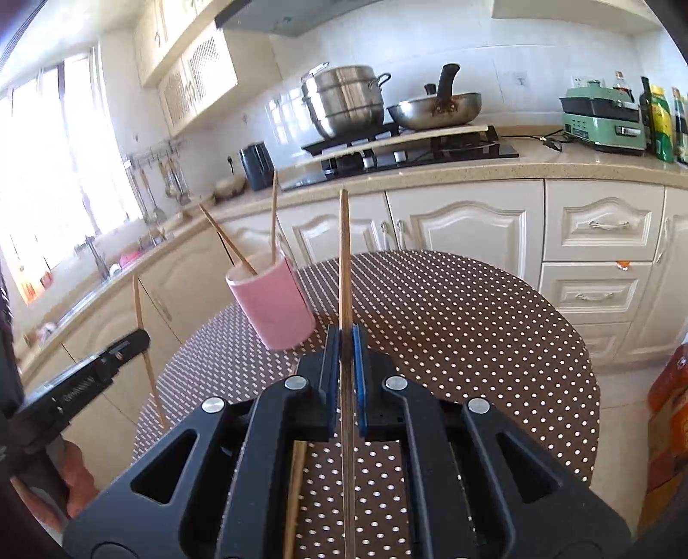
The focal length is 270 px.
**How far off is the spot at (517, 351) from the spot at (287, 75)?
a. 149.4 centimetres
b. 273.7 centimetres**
a

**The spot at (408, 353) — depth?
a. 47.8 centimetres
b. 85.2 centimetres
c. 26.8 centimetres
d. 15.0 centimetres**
c

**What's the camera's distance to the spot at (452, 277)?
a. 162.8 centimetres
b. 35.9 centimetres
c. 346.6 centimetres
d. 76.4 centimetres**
b

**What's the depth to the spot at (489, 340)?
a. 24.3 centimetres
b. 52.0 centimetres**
a

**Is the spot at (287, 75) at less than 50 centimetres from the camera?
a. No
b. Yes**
a

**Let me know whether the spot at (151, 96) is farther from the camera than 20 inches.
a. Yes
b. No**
a

